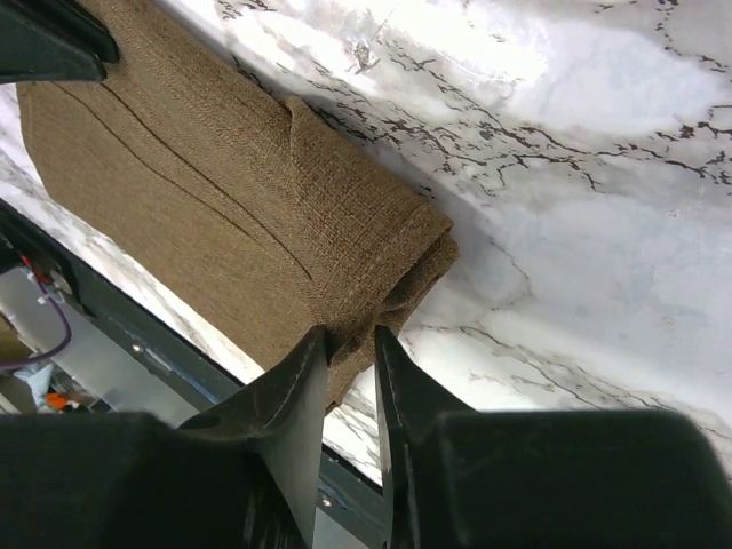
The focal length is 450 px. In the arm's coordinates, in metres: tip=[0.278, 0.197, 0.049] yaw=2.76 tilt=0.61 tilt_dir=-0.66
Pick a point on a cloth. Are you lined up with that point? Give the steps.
Cloth: at (253, 211)
Spot straight below the gripper: (350, 336)
Offset right in the image ≈ -0.064 m
Offset up in the image ≈ 0.013 m
Image right, in the arm's axes = (cos(yaw), sin(yaw)) = (cos(2.76), sin(2.76)) = (-0.928, 0.372)
Image up, in the arm's axes = (-sin(yaw), cos(yaw)) = (-0.372, -0.928)
Move = offset right × image right + offset up × image up = -0.064 × (-0.928, 0.372) + 0.013 × (-0.372, -0.928) = (0.055, -0.036) m
Target = tip + move = (0.278, 0.197) + (0.055, -0.036) = (0.333, 0.161) m
Length of the move = √(0.055² + (-0.036)²) = 0.066 m
Lined up (within 0.02 m)? 0.066 ≥ 0.02, so no
